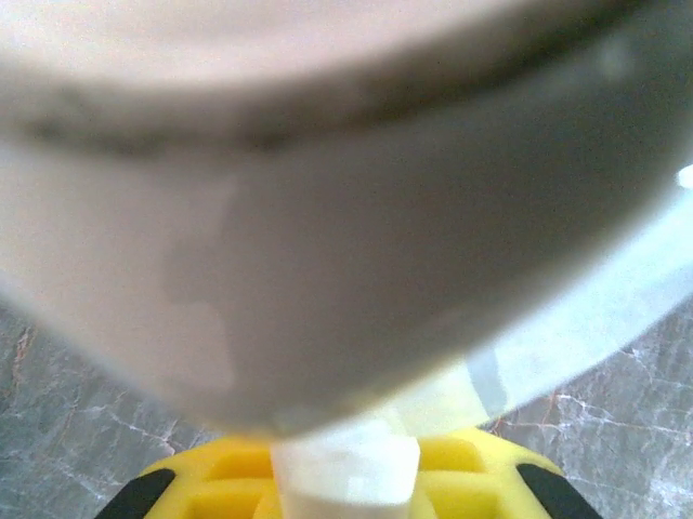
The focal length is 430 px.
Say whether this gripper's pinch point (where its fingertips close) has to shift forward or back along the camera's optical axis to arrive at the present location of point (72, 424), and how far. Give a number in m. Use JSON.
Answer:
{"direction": "forward", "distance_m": 0.046}

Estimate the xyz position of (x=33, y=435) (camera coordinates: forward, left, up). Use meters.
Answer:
(0.140, 0.102, -0.058)

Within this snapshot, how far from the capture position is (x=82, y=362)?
0.14 m

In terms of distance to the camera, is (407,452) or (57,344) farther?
(57,344)

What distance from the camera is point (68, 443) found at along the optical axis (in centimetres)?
13.8

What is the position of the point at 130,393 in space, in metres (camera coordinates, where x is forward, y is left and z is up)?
(0.140, 0.070, -0.044)

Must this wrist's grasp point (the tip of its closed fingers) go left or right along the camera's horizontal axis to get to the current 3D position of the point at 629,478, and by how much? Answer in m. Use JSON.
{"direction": "right", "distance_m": 0.077}

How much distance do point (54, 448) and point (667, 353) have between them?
0.19m

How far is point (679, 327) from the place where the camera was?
0.409ft

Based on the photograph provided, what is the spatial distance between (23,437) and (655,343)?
0.20 meters

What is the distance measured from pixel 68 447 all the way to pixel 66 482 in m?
0.01

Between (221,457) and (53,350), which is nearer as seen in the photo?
(221,457)

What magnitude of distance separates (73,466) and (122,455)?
1.7cm

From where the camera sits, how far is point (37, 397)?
0.472ft

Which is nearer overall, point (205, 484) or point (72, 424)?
point (205, 484)

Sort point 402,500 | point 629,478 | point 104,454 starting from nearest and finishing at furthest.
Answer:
point 402,500 → point 629,478 → point 104,454

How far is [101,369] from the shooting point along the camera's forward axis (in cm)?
14.4

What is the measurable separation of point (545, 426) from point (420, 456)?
0.07 metres

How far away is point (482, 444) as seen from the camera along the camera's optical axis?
0.07 m

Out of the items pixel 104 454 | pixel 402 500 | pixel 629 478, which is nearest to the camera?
pixel 402 500

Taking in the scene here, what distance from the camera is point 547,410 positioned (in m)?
0.12

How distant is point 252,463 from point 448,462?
32 mm

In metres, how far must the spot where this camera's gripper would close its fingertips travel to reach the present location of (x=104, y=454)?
0.09

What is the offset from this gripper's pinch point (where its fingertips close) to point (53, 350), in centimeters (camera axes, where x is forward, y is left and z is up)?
(5.5, 10.2, 0.3)

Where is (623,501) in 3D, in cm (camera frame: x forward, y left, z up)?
(11.4, -7.6, -6.5)

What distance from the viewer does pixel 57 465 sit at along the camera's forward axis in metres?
0.14

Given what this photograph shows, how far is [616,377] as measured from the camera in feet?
0.40
